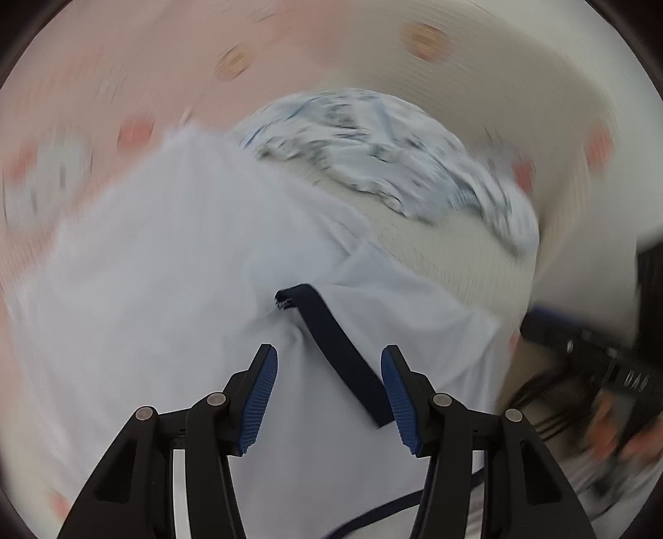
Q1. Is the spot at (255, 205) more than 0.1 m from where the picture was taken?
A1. yes

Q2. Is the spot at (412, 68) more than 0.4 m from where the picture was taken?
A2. no

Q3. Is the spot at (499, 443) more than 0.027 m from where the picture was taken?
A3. yes

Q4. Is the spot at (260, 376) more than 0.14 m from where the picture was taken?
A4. no

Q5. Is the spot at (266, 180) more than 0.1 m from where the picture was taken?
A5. yes

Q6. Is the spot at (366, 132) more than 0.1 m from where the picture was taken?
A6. yes

